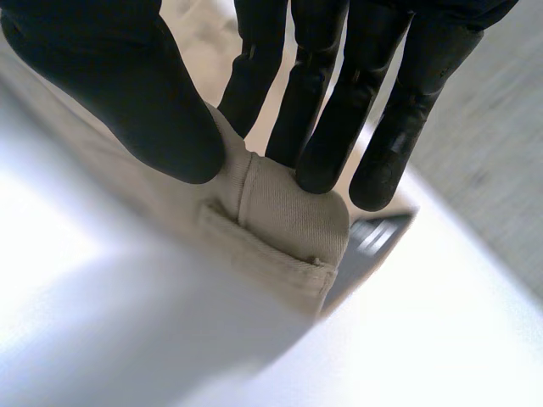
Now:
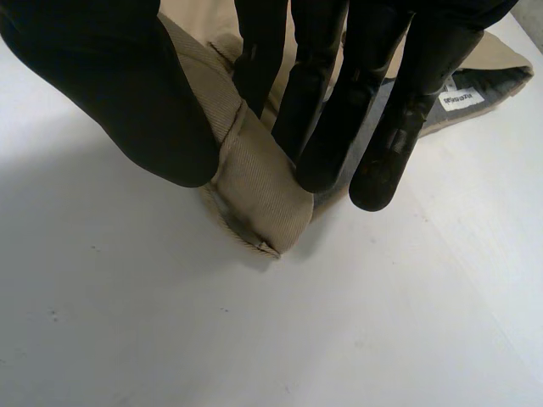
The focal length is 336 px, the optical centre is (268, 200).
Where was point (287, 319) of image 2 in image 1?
out of view
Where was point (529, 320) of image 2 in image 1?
out of view
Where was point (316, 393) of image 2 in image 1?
out of view
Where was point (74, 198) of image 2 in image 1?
out of view
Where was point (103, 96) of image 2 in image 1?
on the gripper
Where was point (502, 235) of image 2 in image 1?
out of view
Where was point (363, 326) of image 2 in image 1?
out of view
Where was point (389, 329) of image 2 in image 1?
out of view
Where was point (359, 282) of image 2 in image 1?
out of view
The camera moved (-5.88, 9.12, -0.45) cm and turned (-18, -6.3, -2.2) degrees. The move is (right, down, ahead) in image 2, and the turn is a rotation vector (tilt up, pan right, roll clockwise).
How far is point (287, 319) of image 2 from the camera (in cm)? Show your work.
In image 1: out of view, so can't triangulate
Depth ≈ 13.5 cm
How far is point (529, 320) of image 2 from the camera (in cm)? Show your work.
In image 1: out of view, so can't triangulate
Depth ≈ 20.8 cm
